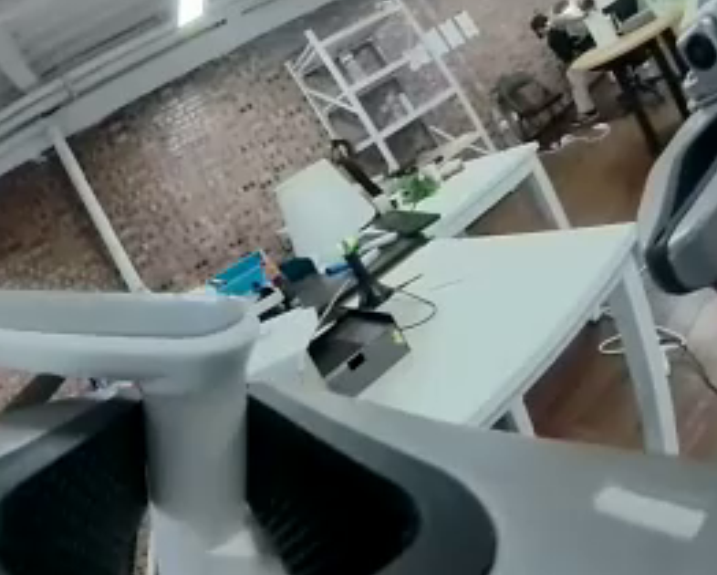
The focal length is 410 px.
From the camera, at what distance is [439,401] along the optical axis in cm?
64.7

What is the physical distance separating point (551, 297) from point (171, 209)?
307.7 cm

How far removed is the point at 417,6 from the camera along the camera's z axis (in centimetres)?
401.2

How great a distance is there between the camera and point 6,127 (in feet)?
7.12

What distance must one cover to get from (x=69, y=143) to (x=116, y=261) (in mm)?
1119

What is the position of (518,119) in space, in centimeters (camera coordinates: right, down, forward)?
(184.1, -172.4, 451.7)

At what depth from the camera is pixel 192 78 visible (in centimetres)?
309.7

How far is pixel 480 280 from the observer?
0.93m

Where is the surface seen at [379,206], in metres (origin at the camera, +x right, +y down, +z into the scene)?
(0.099, -0.352, 1.887)

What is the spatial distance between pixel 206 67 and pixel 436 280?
3185 mm

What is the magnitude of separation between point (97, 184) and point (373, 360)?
3085mm

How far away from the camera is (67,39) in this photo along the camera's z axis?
2.24 meters

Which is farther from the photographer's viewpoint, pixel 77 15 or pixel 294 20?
pixel 294 20

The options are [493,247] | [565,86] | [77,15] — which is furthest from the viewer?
[565,86]

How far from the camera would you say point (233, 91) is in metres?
3.27

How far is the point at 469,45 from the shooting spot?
14.074 ft

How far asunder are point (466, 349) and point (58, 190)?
10.921 ft

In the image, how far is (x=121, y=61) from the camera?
2542 millimetres

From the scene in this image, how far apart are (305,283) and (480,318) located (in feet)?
2.79

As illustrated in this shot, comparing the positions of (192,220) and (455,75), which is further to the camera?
(455,75)

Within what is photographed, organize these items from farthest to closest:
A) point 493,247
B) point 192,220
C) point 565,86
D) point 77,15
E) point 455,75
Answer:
point 565,86 → point 455,75 → point 192,220 → point 77,15 → point 493,247

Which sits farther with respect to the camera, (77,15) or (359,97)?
(359,97)

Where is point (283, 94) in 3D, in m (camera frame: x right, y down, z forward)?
(-0.595, -1.732, 3.470)
